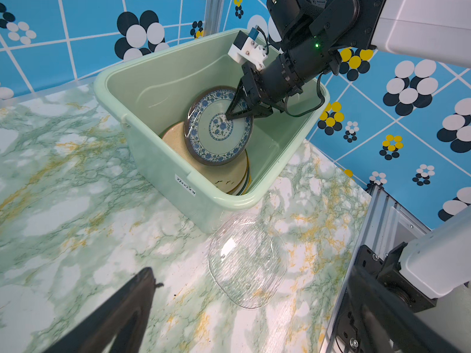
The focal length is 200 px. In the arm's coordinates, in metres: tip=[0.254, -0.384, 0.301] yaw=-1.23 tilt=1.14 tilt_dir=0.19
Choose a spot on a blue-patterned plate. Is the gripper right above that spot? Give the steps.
Blue-patterned plate: at (215, 130)
Where the gripper would land: (190, 311)
Offset right in the picture ≈ -0.007 m, ignoring height (the point only appears right of the landing spot because of the viewpoint)
Offset up in the picture ≈ 0.264 m
Picture right, in the arm's axes = (cos(yaw), sin(yaw)) = (cos(-1.23), sin(-1.23)) = (0.334, -0.942)
Picture up, in the arm's axes = (-sin(yaw), cos(yaw)) = (0.942, 0.334)
Move = offset right × picture right + offset up × picture up = -0.007 × (0.334, -0.942) + 0.264 × (0.942, 0.334) = (0.246, 0.095) m
Goal = tip + move = (0.254, -0.384) + (0.246, 0.095) = (0.500, -0.289) m
Length of the move = √(0.246² + 0.095²) = 0.264 m
Lined up (within 0.02 m)? 0.264 ≥ 0.02, so no
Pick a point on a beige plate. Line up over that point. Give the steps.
Beige plate: at (175, 140)
Where the gripper would land: (190, 311)
Offset right in the picture ≈ -0.079 m
Offset up in the picture ≈ 0.259 m
Picture right, in the arm's axes = (cos(yaw), sin(yaw)) = (cos(-1.23), sin(-1.23)) = (0.334, -0.942)
Picture up, in the arm's axes = (-sin(yaw), cos(yaw)) = (0.942, 0.334)
Move = offset right × picture right + offset up × picture up = -0.079 × (0.334, -0.942) + 0.259 × (0.942, 0.334) = (0.218, 0.161) m
Goal = tip + move = (0.254, -0.384) + (0.218, 0.161) = (0.472, -0.223) m
Length of the move = √(0.218² + 0.161²) = 0.271 m
Lined up already (within 0.02 m)? 0.271 ≥ 0.02, so no
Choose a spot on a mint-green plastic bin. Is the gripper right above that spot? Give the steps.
Mint-green plastic bin: at (151, 91)
Where the gripper would land: (190, 311)
Offset right in the picture ≈ -0.123 m
Offset up in the picture ≈ 0.270 m
Picture right, in the arm's axes = (cos(yaw), sin(yaw)) = (cos(-1.23), sin(-1.23)) = (0.334, -0.942)
Picture up, in the arm's axes = (-sin(yaw), cos(yaw)) = (0.942, 0.334)
Move = offset right × picture right + offset up × picture up = -0.123 × (0.334, -0.942) + 0.270 × (0.942, 0.334) = (0.213, 0.206) m
Goal = tip + move = (0.254, -0.384) + (0.213, 0.206) = (0.467, -0.178) m
Length of the move = √(0.213² + 0.206²) = 0.296 m
Lined up (within 0.02 m)? 0.296 ≥ 0.02, so no
